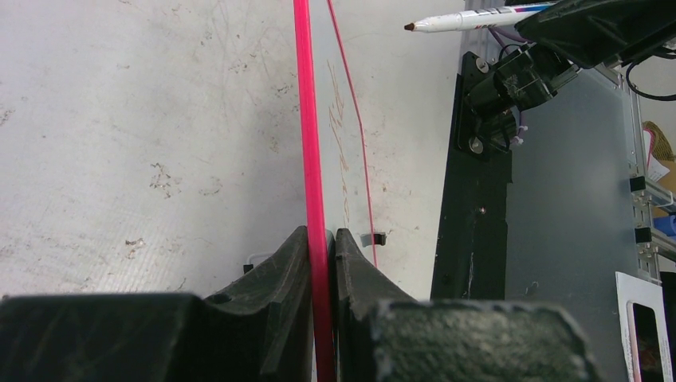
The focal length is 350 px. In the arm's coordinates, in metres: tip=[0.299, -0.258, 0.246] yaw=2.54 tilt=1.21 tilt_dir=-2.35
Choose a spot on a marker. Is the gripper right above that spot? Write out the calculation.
Marker: at (468, 20)
Where the gripper would land: (232, 268)
Offset right in the picture ≈ 0.072 m
Offset up in the picture ≈ 0.122 m
Picture right, in the arm's axes = (cos(yaw), sin(yaw)) = (cos(2.54), sin(2.54)) = (-0.824, 0.566)
Picture up, in the arm's axes = (-sin(yaw), cos(yaw)) = (-0.566, -0.824)
Move = offset right × picture right + offset up × picture up = 0.072 × (-0.824, 0.566) + 0.122 × (-0.566, -0.824) = (-0.128, -0.060) m
Goal = tip + move = (0.299, -0.258) + (-0.128, -0.060) = (0.171, -0.318) m
Length of the move = √((-0.128)² + (-0.060)²) = 0.141 m
Lined up (within 0.02 m)? 0.141 ≥ 0.02, so no
